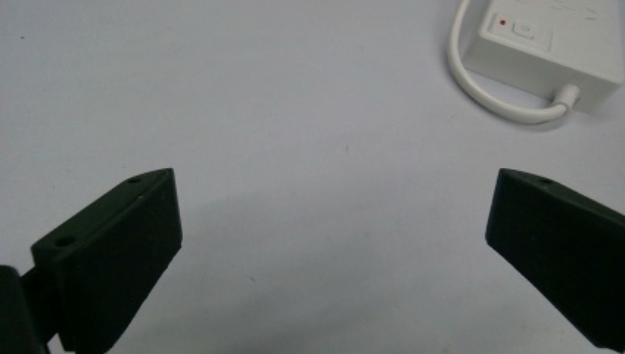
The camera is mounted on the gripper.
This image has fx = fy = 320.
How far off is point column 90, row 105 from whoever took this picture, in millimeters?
172 millimeters

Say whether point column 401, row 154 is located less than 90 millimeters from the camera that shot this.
no

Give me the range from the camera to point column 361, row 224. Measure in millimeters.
146 millimeters

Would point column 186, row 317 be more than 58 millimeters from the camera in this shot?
yes

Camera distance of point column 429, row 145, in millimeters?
177 millimeters

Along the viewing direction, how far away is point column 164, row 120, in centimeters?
17.1 centimeters

